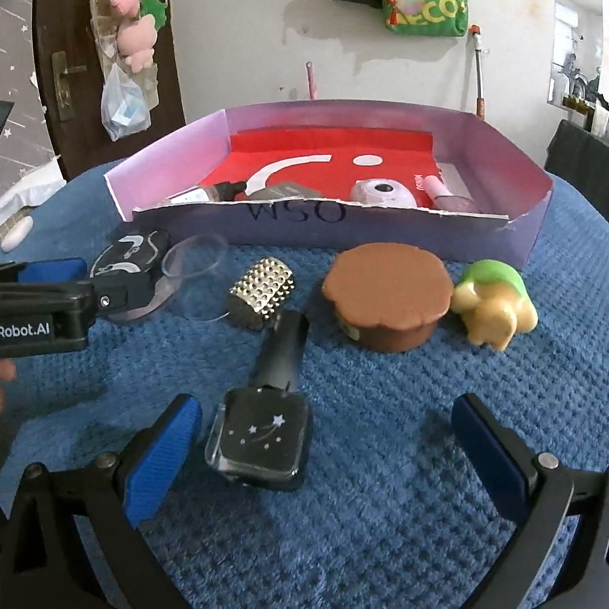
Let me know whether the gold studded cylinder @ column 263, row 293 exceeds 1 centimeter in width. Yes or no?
yes
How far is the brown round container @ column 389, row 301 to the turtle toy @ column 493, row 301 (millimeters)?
roughly 49 millimeters
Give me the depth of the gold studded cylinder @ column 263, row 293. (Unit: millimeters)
roughly 141 millimeters
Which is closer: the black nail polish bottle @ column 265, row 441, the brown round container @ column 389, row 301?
the black nail polish bottle
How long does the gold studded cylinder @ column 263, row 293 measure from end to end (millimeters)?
roughly 38 millimeters
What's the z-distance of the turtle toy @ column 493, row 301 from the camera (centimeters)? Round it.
roughly 12 centimeters
